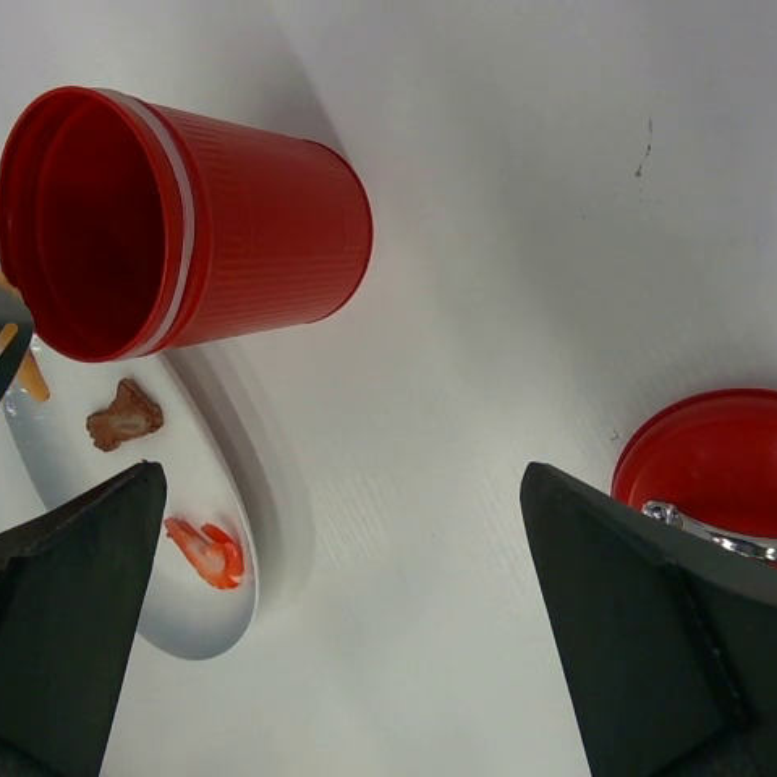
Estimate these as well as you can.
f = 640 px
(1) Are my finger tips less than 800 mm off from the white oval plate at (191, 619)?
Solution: Yes
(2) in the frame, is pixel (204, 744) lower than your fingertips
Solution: Yes.
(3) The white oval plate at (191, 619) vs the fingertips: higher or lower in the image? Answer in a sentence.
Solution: The white oval plate at (191, 619) is lower in the image.
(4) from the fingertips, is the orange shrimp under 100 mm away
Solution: No
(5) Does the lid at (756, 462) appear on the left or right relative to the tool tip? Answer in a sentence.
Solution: For the lid at (756, 462), it's right.
